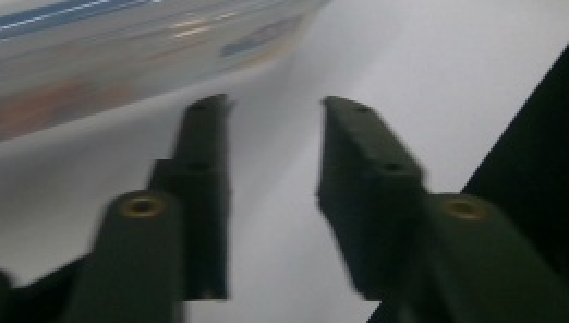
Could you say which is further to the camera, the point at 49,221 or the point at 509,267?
the point at 49,221

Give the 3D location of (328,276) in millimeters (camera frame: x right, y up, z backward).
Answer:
(14, -37, -156)

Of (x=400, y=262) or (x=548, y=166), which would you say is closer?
(x=400, y=262)

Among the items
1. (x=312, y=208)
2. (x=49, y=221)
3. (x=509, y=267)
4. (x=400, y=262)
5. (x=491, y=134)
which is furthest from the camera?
(x=491, y=134)

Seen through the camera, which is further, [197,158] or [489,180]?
[489,180]

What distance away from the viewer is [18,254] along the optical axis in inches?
5.32

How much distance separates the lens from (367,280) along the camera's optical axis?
91 mm

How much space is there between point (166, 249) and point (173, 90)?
0.329 ft

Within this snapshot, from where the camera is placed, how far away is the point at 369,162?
8.7 cm

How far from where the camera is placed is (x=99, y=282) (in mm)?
60

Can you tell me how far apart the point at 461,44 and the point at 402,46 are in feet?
0.084

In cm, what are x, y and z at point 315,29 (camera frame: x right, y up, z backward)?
(1.1, 5.0, -17.8)

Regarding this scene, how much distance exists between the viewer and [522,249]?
6.9cm

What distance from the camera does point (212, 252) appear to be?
0.283 feet

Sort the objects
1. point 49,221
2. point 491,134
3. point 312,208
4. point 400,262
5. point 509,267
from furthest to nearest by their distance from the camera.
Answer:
point 491,134 > point 312,208 > point 49,221 > point 400,262 > point 509,267

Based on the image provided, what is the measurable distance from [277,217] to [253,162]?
0.020 metres

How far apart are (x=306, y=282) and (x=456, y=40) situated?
11.3cm

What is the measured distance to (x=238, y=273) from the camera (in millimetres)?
149

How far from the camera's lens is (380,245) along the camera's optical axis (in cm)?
8.7

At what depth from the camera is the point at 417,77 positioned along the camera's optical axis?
184 mm

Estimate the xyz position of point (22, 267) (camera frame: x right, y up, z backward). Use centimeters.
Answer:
(-7.8, -3.1, -13.5)

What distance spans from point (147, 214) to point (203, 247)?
15mm

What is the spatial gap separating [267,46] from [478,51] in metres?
0.091
